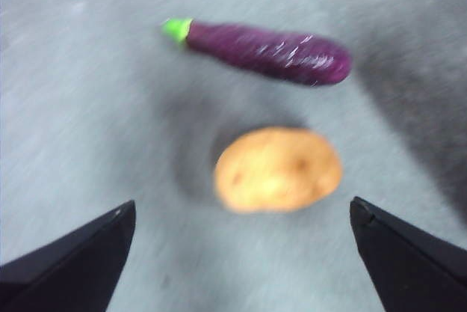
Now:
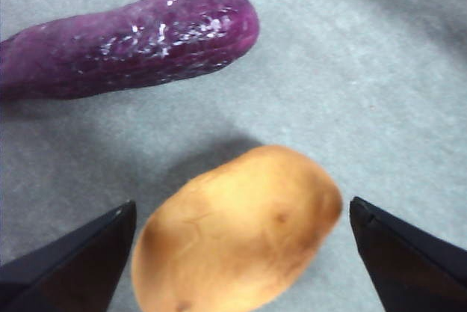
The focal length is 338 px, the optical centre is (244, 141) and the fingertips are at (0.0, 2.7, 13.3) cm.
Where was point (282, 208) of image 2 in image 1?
[305, 158]
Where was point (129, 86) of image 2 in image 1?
[261, 74]
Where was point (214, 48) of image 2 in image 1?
[316, 72]
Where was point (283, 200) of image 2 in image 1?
[308, 156]
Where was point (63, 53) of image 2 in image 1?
[239, 43]
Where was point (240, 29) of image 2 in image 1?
[336, 68]
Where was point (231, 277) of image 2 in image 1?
[267, 174]
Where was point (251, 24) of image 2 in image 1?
[344, 68]
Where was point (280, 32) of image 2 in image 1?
[363, 82]
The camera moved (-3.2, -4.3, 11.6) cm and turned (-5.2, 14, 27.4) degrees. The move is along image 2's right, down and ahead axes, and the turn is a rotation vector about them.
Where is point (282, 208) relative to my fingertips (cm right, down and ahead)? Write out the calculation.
Match in image 1: (305, 158)
Lens distortion: small
Corrected for the turn = (305, 158) rotated by (5.2, -14, -27.4) degrees = (219, 118)
Disparity in y = 118 - 208 = -90 px
Pixels from centre = 118 - 141 = -23 px
Depth = (focal length * move down - pixels from centre * move ahead) / disparity = (338 * (-4.3) - (-23) * 11.6) / (-90) = (-1453.4 - (-266.8)) / (-90) = -1186.6 / (-90) = 13.2 cm
Right of the camera = (x - centre x) * depth / focal length = (282 - 244) * 13.2 / 338 = 1.5 cm
Down from the camera = (y - centre y) * depth / focal length = (208 - 141) * 13.2 / 338 = 2.6 cm
From the fingertips = (right, down, depth) - fingertips = (1.5, 2.6, 13.2) - (0.0, 2.7, 13.3) = (1.5, -0.1, -0.1) cm
Between the fingers? yes
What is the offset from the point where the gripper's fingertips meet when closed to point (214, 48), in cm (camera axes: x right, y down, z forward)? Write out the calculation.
Match in image 1: (316, 72)
Lens distortion: small
Corrected for the turn = (316, 72) rotated by (5.2, -14, -27.4) degrees = (189, 35)
Disparity in x = 189 - 214 = -25 px
Pixels from centre = 189 - 244 = -55 px
Depth = (focal length * move right - pixels from centre * move ahead) / disparity = (338 * (-3.2) - (-55) * 11.6) / (-25) = (-1081.6 - (-638)) / (-25) = -443.6 / (-25) = 17.7 cm
Right of the camera = (x - centre x) * depth / focal length = (214 - 244) * 17.7 / 338 = -1.6 cm
Down from the camera = (y - centre y) * depth / focal length = (48 - 141) * 17.7 / 338 = -4.9 cm
From the fingertips = (right, down, depth) - fingertips = (-1.6, -4.9, 17.7) - (0.0, 2.7, 13.3) = (-1.6, -7.6, 4.4) cm
Between the fingers? no
